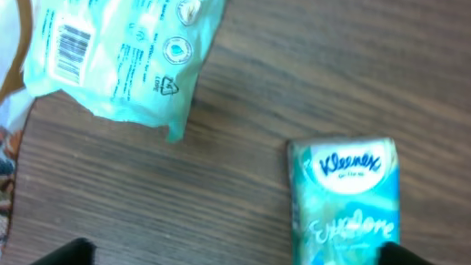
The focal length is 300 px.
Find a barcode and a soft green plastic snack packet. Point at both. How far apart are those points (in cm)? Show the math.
Barcode: pixel (75, 38), depth ≈ 12.9 cm
Soft green plastic snack packet: pixel (123, 37), depth ≈ 13.0 cm
Offset in the image plane ≈ 2.1 cm
Depth offset = 13.0 - 12.9 = 0.1 cm
Total distance = sqrt(offset in the image plane^2 + depth offset^2) = sqrt(2.1^2 + 0.1^2) = 2.1 cm
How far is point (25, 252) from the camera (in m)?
0.16
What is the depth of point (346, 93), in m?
0.16
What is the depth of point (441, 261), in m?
0.18
